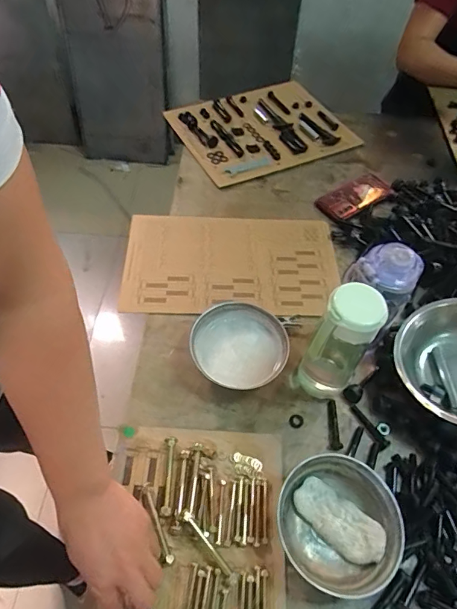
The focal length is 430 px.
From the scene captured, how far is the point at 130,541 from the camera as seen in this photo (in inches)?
17.37

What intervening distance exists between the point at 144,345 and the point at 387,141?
2.810 ft

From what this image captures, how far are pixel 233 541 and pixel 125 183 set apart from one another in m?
1.846

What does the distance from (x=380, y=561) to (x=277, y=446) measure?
0.584 feet

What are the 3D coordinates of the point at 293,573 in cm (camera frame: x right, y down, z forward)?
(7.9, 32.3, 51.6)

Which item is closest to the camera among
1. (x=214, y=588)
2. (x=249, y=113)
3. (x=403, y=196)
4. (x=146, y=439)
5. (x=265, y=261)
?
(x=214, y=588)

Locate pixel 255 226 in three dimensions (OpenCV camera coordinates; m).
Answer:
(0.055, -0.156, 0.859)

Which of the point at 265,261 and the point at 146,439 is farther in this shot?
the point at 265,261

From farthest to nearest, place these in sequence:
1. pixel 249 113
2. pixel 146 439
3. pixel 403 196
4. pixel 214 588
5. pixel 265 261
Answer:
pixel 249 113, pixel 403 196, pixel 265 261, pixel 146 439, pixel 214 588

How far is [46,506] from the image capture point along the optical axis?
0.991 m

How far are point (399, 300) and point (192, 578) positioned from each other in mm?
424

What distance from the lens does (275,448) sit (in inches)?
23.47

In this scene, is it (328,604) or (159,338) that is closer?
(328,604)

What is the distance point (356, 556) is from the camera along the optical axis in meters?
0.515

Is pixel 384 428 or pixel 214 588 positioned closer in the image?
pixel 214 588

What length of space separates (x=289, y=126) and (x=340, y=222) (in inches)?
13.25

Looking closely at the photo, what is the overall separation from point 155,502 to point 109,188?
5.819 ft

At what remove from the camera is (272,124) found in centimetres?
106.9

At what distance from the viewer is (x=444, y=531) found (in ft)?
1.775

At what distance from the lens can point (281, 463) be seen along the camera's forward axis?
58.5 centimetres

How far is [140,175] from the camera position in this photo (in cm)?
207.9

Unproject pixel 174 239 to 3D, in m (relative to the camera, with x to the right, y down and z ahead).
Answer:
(-0.104, -0.125, 0.828)

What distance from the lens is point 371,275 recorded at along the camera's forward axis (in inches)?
21.25
